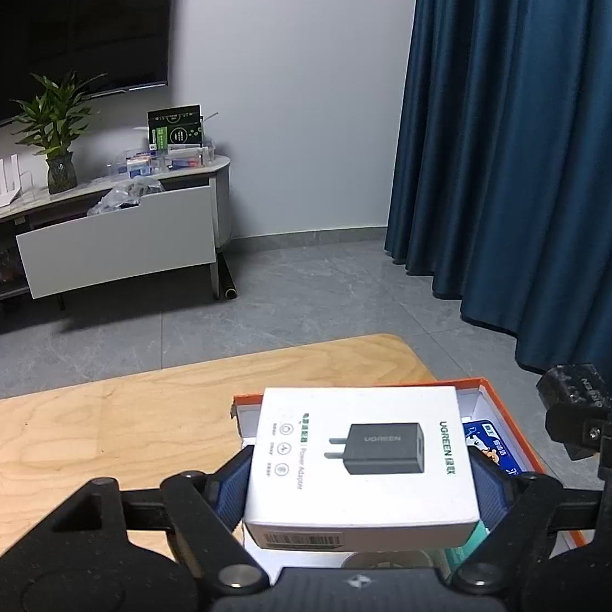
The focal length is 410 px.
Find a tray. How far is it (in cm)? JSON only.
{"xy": [505, 419], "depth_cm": 34.5}
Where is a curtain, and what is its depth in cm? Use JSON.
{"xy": [609, 179], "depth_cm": 77.1}
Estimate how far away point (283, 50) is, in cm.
115.8
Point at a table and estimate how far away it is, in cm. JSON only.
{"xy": [89, 425], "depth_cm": 34.3}
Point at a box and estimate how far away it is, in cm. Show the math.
Pixel: (357, 469)
Opposite edges: (251, 470), (470, 468)
Size in pixels = √((470 - 251)² + (470 - 468)²) = 219 px
Actual size ≈ 7.4 cm
Distance = focal length · actual size / size in pixels = 410 · 7.4 / 219 = 13.9 cm
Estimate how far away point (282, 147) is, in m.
1.423
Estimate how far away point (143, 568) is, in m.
0.056
